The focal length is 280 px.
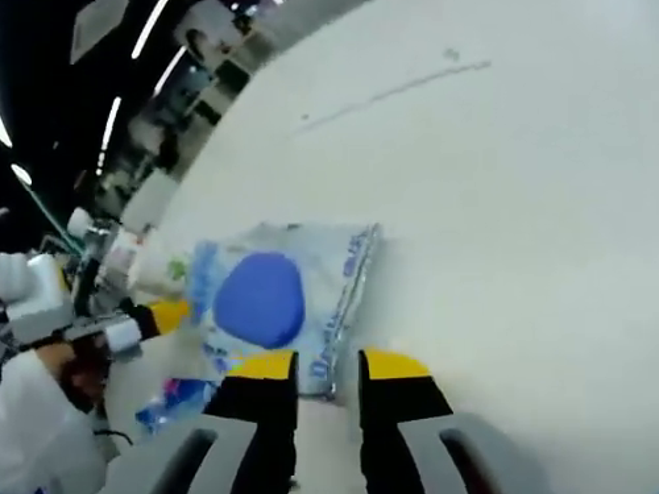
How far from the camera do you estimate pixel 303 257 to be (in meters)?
0.189

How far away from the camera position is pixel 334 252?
17.2 centimetres

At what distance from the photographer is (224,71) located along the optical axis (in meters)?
2.893

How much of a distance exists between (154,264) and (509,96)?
1.111 feet

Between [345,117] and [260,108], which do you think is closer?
[345,117]

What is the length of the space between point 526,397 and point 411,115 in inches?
8.38

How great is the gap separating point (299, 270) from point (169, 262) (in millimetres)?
154

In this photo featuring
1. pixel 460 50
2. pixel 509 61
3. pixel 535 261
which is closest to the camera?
pixel 535 261

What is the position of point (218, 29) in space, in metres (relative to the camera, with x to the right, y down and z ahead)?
(-1.539, -2.999, 2.771)

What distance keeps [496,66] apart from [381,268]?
0.196m

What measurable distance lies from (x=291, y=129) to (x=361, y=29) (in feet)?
0.960

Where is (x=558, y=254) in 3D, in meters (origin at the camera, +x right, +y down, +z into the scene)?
(0.106, 0.006, 0.097)

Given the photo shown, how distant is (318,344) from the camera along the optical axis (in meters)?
0.148

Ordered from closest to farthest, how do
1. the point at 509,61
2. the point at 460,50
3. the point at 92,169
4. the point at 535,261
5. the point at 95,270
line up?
the point at 535,261, the point at 509,61, the point at 460,50, the point at 95,270, the point at 92,169

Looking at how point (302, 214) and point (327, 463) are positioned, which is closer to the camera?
point (327, 463)

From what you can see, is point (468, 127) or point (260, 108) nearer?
point (468, 127)

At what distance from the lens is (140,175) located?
3748 millimetres

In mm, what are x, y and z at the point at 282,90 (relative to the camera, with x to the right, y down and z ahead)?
(-93, -314, 491)

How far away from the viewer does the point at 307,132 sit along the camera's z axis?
0.312 m

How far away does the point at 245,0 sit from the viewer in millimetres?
2365

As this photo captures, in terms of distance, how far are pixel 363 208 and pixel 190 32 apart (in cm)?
393.2

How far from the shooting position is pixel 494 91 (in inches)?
6.26

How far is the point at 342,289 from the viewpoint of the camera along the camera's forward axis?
15.6 cm
